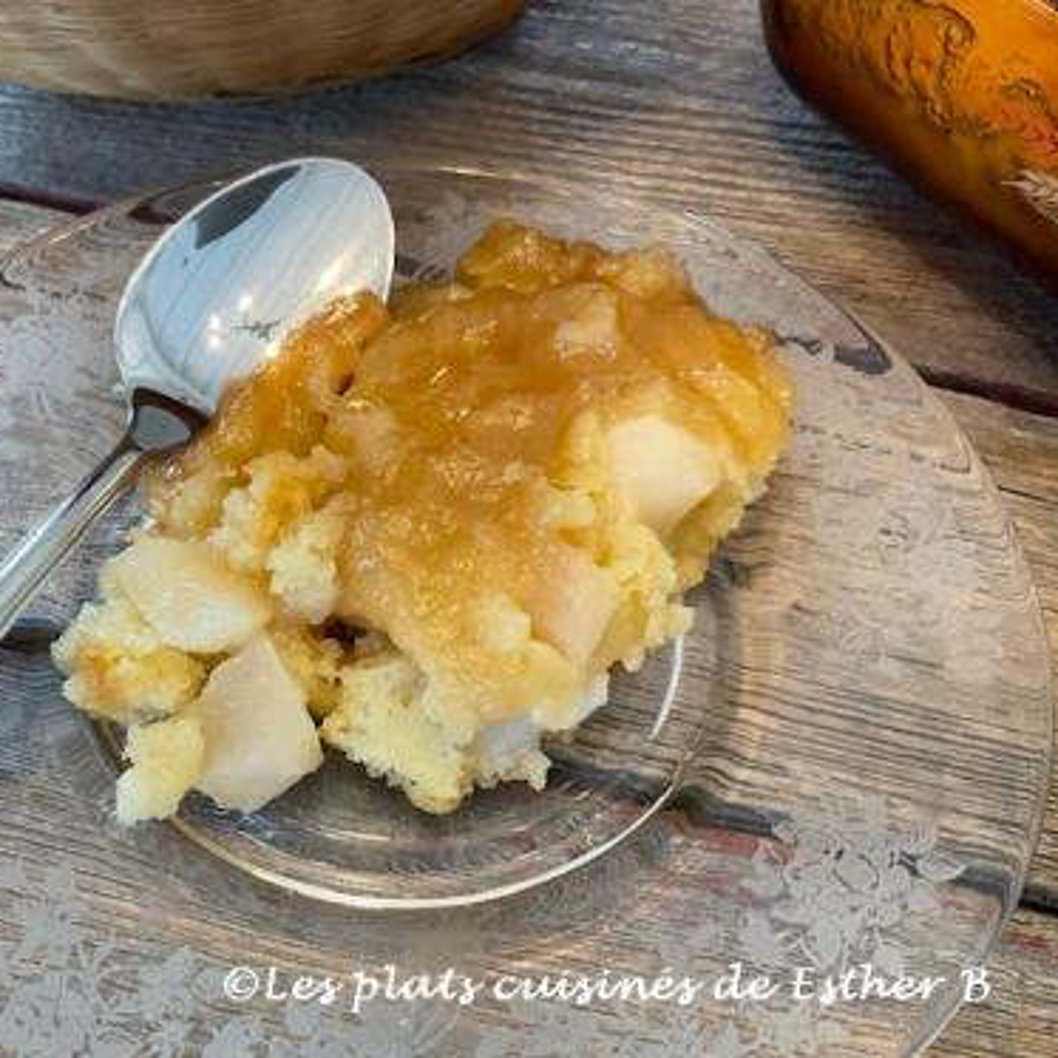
Before I go further, how long is the slice of apple pudding at 429,529?
11.1cm.
How far back from the lens is the diced apple piece at 253,730?
38.3cm.
distance from camera to the slice of apple pudding at 429,529?
38.4cm.
What's the biggest dimension of the diced apple piece at 253,730?
2.5cm.
To grasp the slice of apple pudding at 429,529, what opening width is needed?
7.1cm.
Any idea how wide the diced apple piece at 253,730 is?
1.6cm.
How far is the spoon bowl at 251,276 from me, looking through this camera?
43.7cm.
